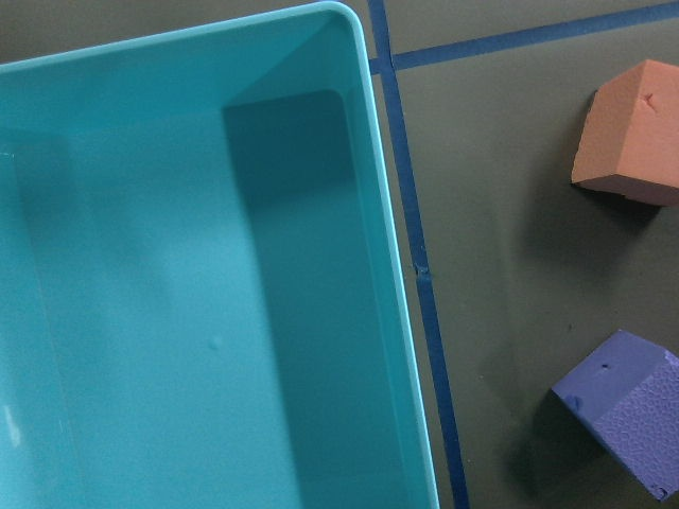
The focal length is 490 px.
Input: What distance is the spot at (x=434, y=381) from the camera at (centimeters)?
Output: approximately 32.5 cm
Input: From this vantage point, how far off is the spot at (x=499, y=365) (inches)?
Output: approximately 12.7 in
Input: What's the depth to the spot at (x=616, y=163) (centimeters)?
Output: approximately 26.0 cm
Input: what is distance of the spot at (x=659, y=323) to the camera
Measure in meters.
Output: approximately 0.318 m
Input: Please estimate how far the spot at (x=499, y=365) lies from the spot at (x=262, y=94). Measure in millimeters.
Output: approximately 229 mm
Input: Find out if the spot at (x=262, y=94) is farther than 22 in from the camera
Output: no
